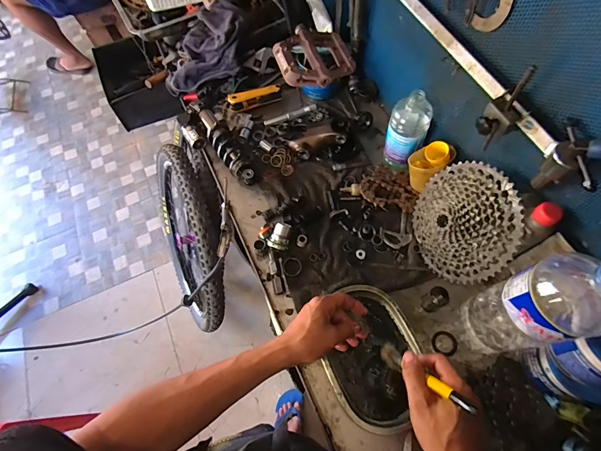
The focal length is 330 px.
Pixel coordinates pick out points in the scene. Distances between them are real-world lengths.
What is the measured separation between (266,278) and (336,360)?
0.609ft

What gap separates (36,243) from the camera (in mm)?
1616

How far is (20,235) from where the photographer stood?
165.4 cm

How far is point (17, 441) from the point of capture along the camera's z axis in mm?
286

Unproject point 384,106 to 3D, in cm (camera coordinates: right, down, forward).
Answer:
(19.4, -27.5, 76.1)

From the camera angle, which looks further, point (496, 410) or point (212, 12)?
point (212, 12)

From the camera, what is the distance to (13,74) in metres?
2.135

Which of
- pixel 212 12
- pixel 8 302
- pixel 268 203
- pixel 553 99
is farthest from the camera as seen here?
pixel 8 302

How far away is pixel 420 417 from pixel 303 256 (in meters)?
0.320

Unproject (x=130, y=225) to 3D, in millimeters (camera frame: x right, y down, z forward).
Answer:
(-847, 1, 1643)

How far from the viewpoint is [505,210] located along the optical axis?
1.594 feet

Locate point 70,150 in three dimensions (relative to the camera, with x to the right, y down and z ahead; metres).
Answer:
(-1.304, -0.423, 1.865)

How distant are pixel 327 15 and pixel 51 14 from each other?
6.135 ft

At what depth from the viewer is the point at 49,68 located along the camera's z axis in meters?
2.162

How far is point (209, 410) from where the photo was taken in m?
0.405

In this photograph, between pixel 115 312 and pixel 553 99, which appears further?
pixel 115 312

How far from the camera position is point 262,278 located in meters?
0.609

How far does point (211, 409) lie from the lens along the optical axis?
40.6 centimetres

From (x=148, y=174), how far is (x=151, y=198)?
14.3 centimetres

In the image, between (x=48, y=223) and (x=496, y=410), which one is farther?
(x=48, y=223)

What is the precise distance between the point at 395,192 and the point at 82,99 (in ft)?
7.049

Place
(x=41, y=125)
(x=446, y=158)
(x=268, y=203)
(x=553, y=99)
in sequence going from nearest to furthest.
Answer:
(x=553, y=99), (x=446, y=158), (x=268, y=203), (x=41, y=125)

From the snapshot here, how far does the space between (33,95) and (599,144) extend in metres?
2.722
